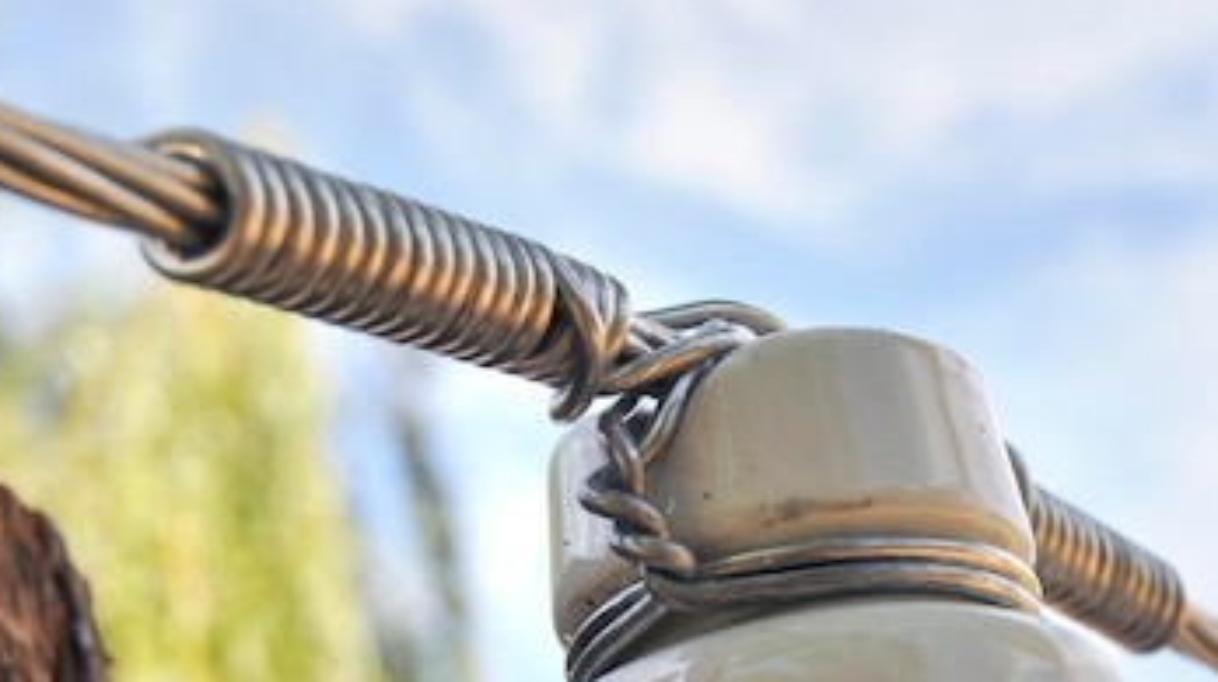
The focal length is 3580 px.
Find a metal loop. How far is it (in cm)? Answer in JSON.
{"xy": [796, 589], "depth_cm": 41.2}
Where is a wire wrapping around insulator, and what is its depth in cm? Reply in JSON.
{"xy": [397, 271], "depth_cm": 40.7}
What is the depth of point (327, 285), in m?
0.400
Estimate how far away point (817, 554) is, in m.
0.413
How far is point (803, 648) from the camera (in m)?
0.399
